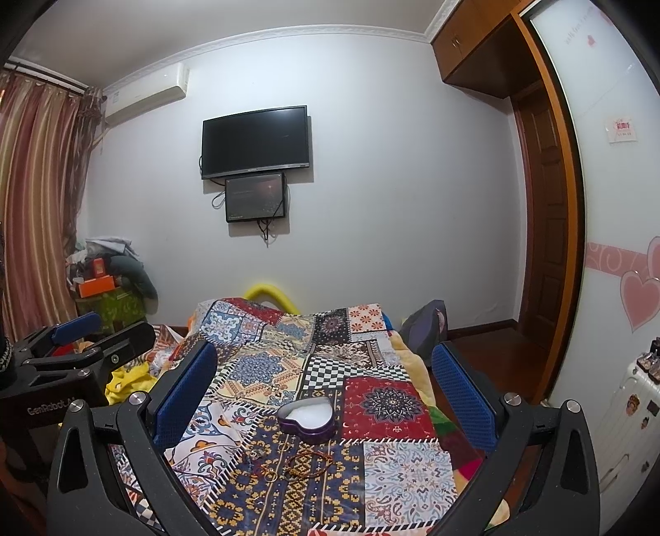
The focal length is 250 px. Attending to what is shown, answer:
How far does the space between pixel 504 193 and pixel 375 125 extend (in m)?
1.146

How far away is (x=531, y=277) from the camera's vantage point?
152.8 centimetres

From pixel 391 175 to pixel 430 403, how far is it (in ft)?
4.797

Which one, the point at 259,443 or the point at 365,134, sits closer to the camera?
the point at 259,443

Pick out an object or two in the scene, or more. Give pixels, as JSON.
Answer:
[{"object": "suitcase", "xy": [627, 417]}, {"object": "bracelet", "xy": [309, 462]}]

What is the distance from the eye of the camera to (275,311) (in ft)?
3.568

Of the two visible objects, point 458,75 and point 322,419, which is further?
point 458,75

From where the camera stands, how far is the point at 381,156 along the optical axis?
1.531 meters

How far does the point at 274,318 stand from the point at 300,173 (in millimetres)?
994

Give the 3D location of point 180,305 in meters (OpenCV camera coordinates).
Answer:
(-1.064, 0.249, 1.718)

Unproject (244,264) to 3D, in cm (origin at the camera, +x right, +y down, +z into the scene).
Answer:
(-51.4, -5.4, 166.7)

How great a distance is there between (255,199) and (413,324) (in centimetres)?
128.8

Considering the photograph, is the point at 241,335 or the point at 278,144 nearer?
the point at 241,335

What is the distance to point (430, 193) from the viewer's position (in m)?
1.579

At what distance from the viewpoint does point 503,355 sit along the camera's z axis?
1441 mm

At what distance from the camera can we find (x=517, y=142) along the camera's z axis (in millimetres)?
1424

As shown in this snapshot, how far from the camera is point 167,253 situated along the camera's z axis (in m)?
1.641

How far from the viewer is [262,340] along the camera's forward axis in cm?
79.9
